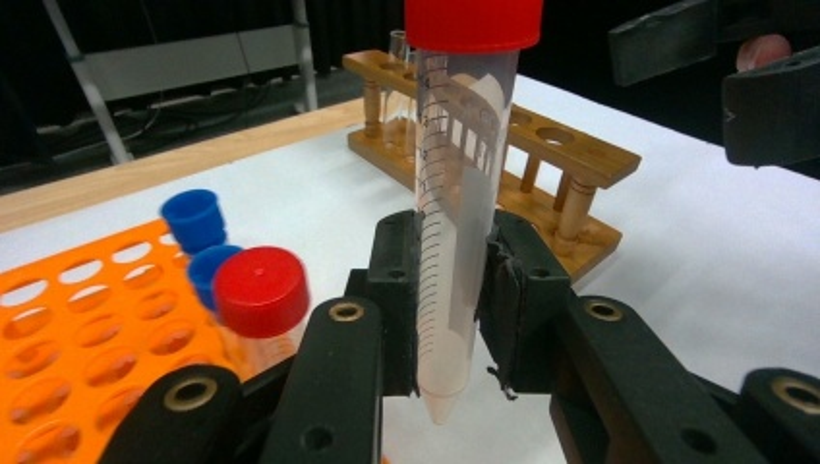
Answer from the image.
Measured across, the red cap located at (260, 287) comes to 2 cm.
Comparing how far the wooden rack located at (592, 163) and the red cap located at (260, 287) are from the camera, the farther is the wooden rack.
